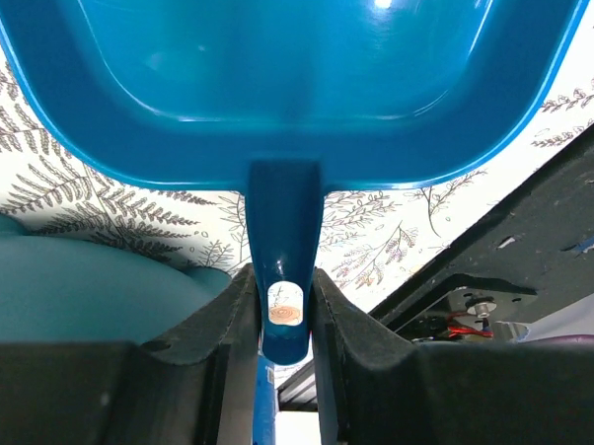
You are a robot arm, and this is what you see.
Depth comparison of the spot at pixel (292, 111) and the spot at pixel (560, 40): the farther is the spot at pixel (292, 111).
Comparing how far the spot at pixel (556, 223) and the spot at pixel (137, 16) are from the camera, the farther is the spot at pixel (556, 223).
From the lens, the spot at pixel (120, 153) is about 0.10 m away.
